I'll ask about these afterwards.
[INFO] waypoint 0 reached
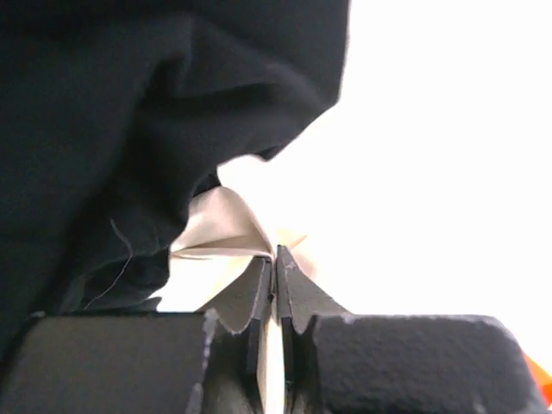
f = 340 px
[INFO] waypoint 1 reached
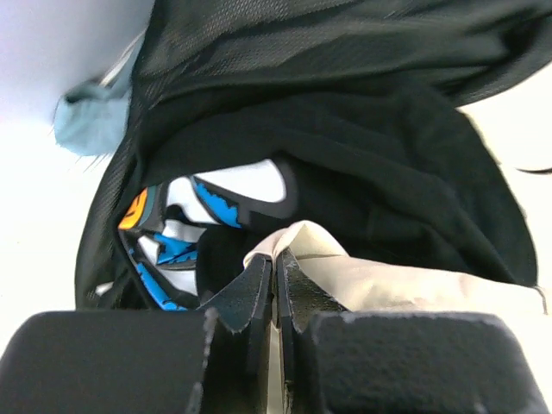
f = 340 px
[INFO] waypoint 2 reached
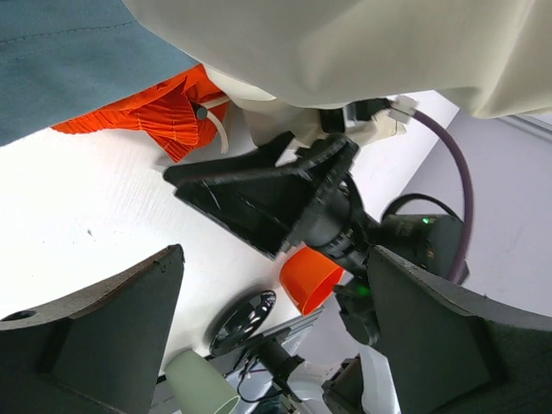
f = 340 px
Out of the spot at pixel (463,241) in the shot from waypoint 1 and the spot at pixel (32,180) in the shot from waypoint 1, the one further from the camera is the spot at pixel (32,180) in the shot from waypoint 1.
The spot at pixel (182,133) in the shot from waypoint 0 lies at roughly 153 mm from the camera.
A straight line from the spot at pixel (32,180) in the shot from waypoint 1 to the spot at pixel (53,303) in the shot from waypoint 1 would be 126 mm long.
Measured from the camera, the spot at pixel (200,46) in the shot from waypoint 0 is 142 mm away.
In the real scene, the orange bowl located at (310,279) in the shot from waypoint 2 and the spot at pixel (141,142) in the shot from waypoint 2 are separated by 394 mm, point to point.
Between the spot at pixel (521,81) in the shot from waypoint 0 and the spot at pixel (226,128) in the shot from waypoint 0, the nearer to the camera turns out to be the spot at pixel (226,128) in the shot from waypoint 0.
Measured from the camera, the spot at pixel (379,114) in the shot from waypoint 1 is 232 mm away.
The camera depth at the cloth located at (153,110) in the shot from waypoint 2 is 207 mm.
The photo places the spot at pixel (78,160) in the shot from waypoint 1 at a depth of 326 mm.
